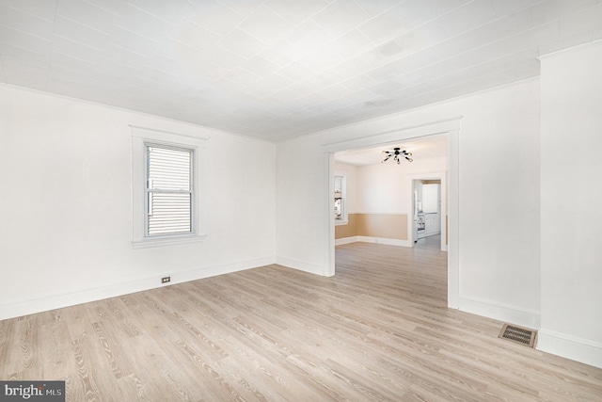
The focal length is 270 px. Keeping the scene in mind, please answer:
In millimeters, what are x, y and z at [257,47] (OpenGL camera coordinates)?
(-377, 1320, -2283)

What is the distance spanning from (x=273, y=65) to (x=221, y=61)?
49cm

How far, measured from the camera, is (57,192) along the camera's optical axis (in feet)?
10.9

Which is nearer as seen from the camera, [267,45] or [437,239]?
[267,45]

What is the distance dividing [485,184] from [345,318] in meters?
2.28

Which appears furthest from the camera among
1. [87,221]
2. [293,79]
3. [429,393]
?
[87,221]

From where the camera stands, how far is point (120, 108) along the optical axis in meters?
3.81

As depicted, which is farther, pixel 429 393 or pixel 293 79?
pixel 293 79

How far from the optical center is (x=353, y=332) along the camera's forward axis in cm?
271

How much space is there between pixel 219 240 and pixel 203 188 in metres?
1.00

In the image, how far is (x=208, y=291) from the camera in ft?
13.0

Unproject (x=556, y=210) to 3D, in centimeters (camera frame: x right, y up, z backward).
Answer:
(226, -8, -235)

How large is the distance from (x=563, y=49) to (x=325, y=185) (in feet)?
11.0

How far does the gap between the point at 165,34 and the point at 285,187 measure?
3.79m

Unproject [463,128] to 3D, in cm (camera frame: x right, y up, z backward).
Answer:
(202, 90, -330)

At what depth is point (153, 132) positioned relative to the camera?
4141mm

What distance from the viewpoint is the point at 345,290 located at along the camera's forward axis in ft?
13.3

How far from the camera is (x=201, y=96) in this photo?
3373mm

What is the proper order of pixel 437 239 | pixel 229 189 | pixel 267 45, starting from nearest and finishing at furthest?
pixel 267 45, pixel 229 189, pixel 437 239

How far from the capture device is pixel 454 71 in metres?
2.69

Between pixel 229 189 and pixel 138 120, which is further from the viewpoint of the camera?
pixel 229 189

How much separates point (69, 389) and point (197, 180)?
3.26m

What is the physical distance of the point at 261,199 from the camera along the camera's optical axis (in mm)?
5656
